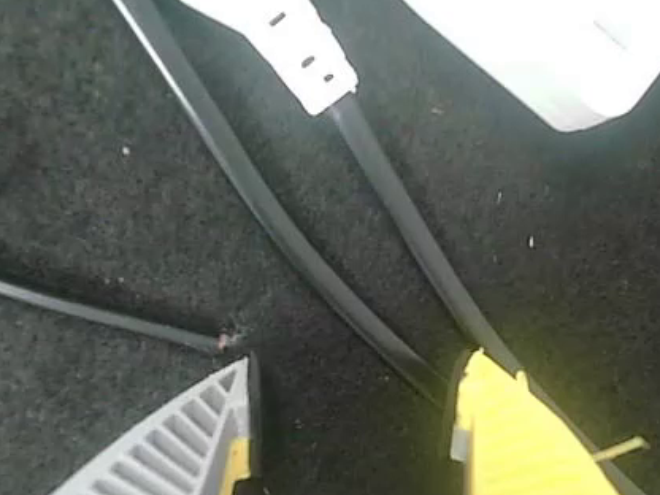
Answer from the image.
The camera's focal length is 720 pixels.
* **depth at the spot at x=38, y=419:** 12 cm
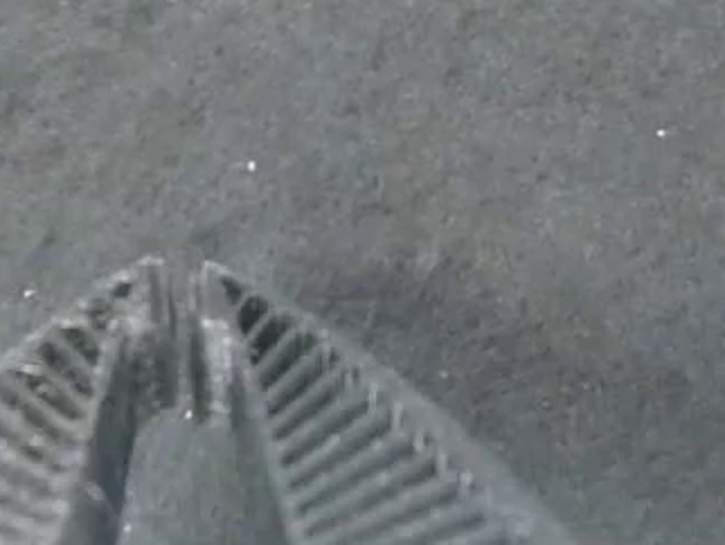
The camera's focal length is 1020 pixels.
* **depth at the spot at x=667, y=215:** 16 cm
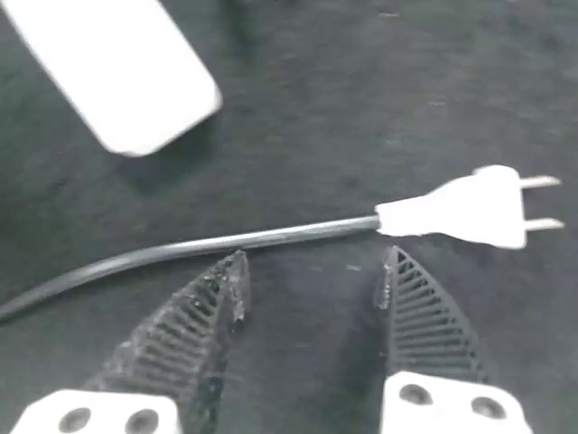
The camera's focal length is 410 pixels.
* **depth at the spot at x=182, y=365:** 8 cm
